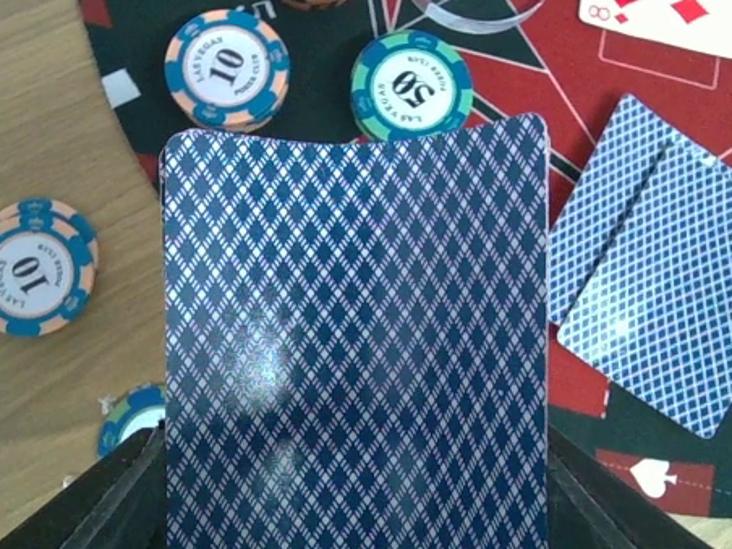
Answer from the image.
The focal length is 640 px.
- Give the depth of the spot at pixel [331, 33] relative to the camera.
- 22.3 cm
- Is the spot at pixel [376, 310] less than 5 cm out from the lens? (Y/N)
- N
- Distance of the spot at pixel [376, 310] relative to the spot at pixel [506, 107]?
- 16.7 cm
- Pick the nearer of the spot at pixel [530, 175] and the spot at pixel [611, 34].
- the spot at pixel [530, 175]
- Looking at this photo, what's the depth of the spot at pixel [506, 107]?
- 22.8 cm
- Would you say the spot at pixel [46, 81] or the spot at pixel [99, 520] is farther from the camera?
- the spot at pixel [46, 81]
